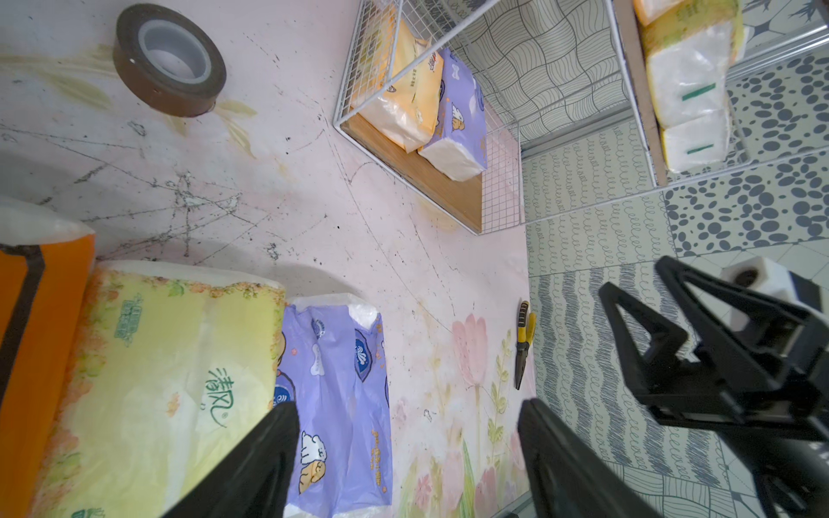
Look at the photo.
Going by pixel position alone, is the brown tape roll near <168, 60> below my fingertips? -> no
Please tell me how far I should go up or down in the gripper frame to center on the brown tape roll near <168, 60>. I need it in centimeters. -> 10.8 cm up
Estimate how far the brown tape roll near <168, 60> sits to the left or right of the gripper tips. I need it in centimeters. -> 16.4 cm to the left
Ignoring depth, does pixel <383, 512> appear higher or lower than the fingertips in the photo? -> lower
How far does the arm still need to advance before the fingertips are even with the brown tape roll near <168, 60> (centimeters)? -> 17.0 cm
